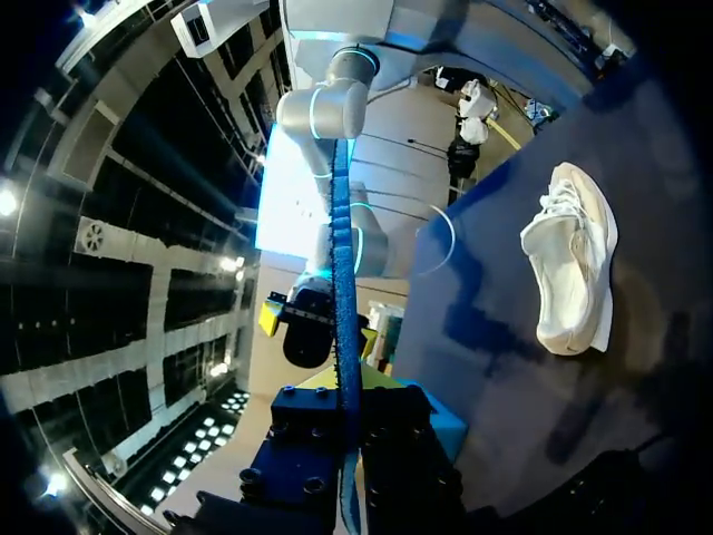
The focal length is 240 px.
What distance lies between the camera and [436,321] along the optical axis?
2.396ft

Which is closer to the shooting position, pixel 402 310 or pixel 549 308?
pixel 549 308

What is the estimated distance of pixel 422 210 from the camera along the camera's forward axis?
2.292 meters

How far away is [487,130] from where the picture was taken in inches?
67.68

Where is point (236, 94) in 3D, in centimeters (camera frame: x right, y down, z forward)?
(-251.2, -382.5, 348.1)

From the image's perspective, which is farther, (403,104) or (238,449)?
(403,104)

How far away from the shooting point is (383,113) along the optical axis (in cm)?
217.5

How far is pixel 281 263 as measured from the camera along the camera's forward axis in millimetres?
2298

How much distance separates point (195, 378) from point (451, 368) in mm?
5793

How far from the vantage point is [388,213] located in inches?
89.61

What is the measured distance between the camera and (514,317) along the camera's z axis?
0.381 metres

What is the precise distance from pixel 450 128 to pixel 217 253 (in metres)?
4.968

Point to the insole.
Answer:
(340,336)

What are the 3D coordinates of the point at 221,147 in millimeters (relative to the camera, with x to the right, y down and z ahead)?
(-2737, -2579, 3785)

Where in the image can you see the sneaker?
[574, 273]

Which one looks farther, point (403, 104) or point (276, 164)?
point (403, 104)

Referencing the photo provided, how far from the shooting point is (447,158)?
7.370ft

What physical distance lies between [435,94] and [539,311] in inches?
118.14

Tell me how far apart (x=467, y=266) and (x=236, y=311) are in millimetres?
6220
